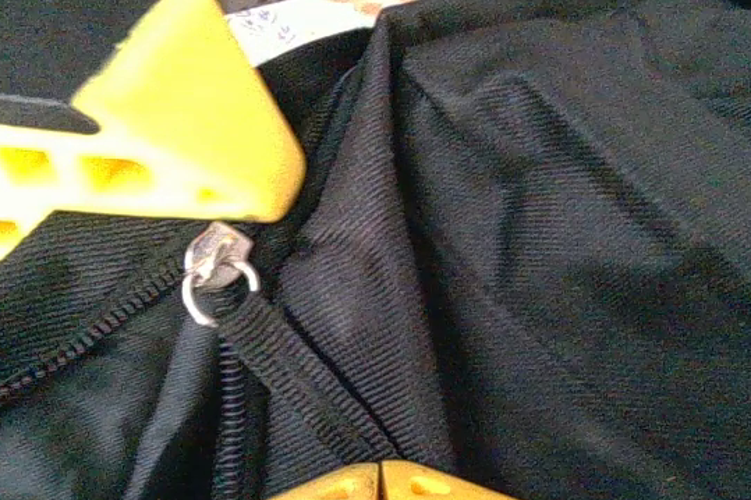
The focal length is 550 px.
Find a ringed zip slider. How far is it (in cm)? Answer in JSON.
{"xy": [212, 270], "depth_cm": 9.3}
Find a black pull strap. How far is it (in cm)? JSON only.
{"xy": [296, 365], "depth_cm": 9.7}
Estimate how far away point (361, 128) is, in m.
0.111
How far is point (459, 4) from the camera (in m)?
0.140
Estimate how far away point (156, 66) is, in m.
0.080
